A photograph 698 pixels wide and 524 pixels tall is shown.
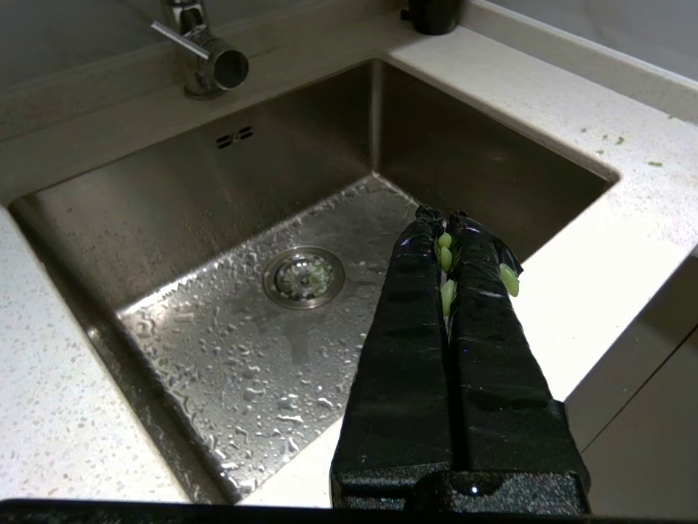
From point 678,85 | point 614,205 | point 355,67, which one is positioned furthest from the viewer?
point 355,67

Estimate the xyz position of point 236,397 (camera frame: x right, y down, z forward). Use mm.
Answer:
(-128, 157, 557)

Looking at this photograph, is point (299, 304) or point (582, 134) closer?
point (582, 134)

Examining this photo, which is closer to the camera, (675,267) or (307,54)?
(675,267)

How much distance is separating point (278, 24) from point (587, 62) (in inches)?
16.83

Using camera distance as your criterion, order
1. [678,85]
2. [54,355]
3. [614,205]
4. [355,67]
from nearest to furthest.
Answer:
[54,355]
[614,205]
[678,85]
[355,67]

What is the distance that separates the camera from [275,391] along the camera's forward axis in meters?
0.561

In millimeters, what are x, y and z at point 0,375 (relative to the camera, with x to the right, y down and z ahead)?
(-243, 80, 353)

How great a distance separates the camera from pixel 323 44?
0.699 m

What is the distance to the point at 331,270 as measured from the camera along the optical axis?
2.249ft

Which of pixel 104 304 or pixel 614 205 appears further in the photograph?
pixel 104 304

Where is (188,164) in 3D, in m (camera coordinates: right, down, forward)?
(-0.192, -0.117, 0.592)

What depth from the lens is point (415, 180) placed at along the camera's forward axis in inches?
29.64

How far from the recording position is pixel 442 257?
12.0 cm

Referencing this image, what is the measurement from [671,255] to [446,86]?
357 mm

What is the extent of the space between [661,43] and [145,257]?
27.28 inches

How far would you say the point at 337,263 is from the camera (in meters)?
0.694

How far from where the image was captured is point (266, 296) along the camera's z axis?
2.144 ft

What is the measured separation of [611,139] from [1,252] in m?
0.629

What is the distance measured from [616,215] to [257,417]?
1.441ft

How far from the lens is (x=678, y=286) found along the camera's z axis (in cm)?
49.5

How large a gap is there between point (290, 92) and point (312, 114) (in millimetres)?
51

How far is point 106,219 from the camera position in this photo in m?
0.563
